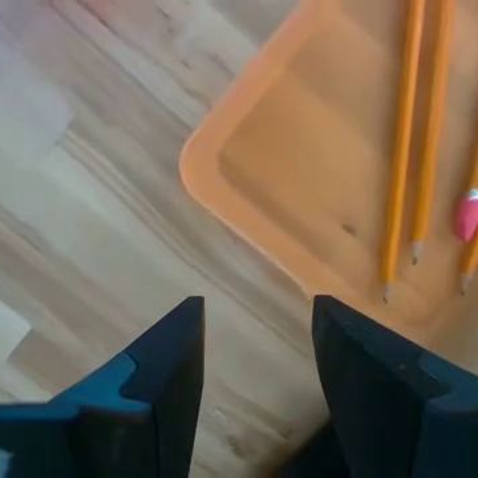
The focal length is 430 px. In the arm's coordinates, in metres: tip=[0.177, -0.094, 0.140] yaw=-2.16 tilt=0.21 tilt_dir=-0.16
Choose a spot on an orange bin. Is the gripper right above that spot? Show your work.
Orange bin: pixel (287, 161)
Going straight down, the gripper lands at: (263, 227)
Offset right in the image ≈ 0.013 m
Offset up in the image ≈ 0.040 m
Image right, in the arm's axes = (cos(yaw), sin(yaw)) = (cos(-2.16), sin(-2.16)) = (-0.556, -0.831)
Image up, in the arm's axes = (-sin(yaw), cos(yaw)) = (0.831, -0.556)
Move = offset right × image right + offset up × image up = 0.013 × (-0.556, -0.831) + 0.040 × (0.831, -0.556) = (0.026, -0.033) m
Target = tip + move = (0.177, -0.094) + (0.026, -0.033) = (0.203, -0.127) m
Distance to move = √(0.026² + (-0.033)²) = 0.042 m
Lined up (within 0.02 m)? 0.042 ≥ 0.02, so no
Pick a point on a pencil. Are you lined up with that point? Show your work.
Pencil: pixel (410, 93)
Going straight down, the gripper lands at: (263, 227)
Offset right in the image ≈ 0.080 m
Offset up in the image ≈ 0.077 m
Image right, in the arm's axes = (cos(yaw), sin(yaw)) = (cos(-2.16), sin(-2.16)) = (-0.556, -0.831)
Image up, in the arm's axes = (-sin(yaw), cos(yaw)) = (0.831, -0.556)
Move = offset right × image right + offset up × image up = 0.080 × (-0.556, -0.831) + 0.077 × (0.831, -0.556) = (0.020, -0.109) m
Target = tip + move = (0.177, -0.094) + (0.020, -0.109) = (0.197, -0.203) m
Distance to move = √(0.020² + (-0.109)²) = 0.111 m
Lined up (within 0.02 m)? 0.111 ≥ 0.02, so no
